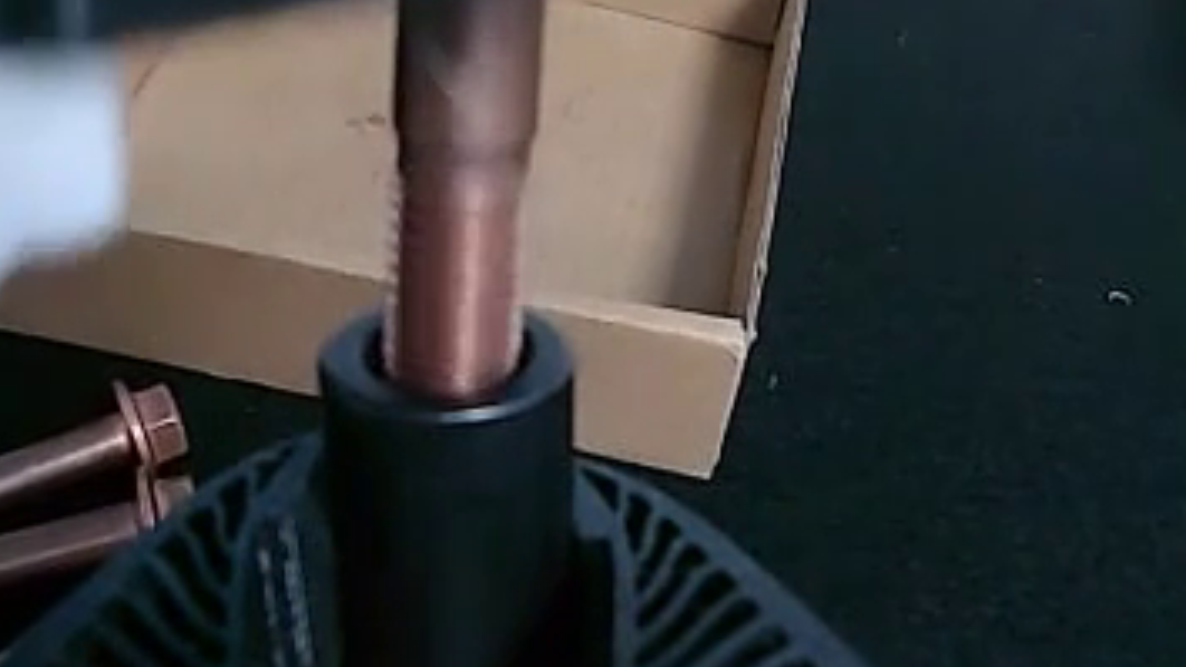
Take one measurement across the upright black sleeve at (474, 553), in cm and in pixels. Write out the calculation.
True span ≈ 2.0 cm
Opposite edges: (335, 567), (579, 543)
Span in the image = √((579 - 335)² + (567 - 543)²) = 245 px
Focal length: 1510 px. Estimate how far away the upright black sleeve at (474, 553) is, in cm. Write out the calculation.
Distance from the camera = focal length · true span / span in the image = 1510 · 2.0 / 245 = 12.3 cm
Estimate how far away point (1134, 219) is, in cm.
36.6
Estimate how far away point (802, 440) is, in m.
0.307
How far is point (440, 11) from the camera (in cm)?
9.5
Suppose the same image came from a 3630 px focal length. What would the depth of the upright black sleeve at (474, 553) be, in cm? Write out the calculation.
Distance from the camera = focal length · true span / span in the image = 3630 · 2.0 / 245 = 29.6 cm
